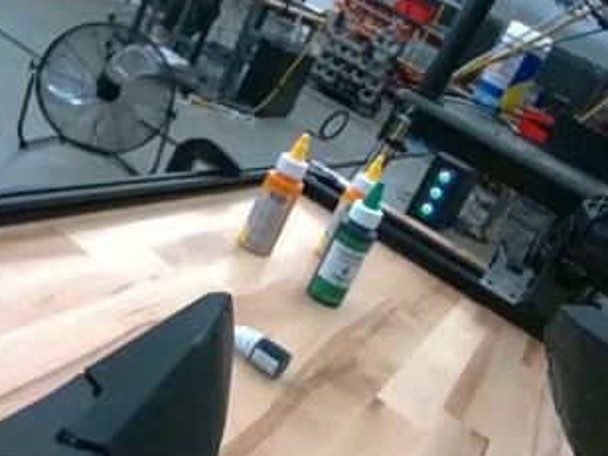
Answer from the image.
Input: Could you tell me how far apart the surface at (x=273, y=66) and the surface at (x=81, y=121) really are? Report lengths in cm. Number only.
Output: 165.9
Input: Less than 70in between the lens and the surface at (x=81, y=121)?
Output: no
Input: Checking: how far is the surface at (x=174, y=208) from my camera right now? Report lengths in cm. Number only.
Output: 63.6
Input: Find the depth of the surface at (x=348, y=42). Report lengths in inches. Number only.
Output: 166.8
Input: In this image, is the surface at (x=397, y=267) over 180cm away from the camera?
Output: no
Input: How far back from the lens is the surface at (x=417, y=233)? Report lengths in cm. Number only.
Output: 90.4
